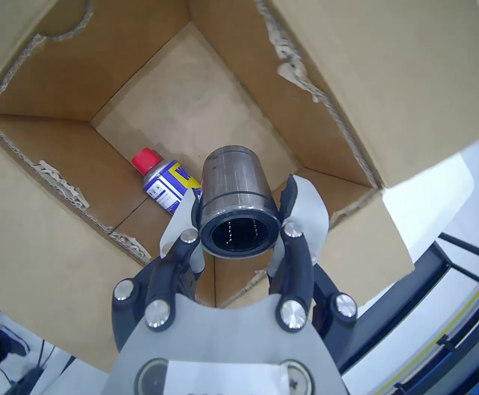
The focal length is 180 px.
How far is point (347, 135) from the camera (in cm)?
15.8
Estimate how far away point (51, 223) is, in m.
0.157
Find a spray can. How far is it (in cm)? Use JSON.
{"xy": [164, 180], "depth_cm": 25.1}
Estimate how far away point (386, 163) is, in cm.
15.7
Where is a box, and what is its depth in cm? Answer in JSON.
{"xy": [318, 56], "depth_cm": 12.8}
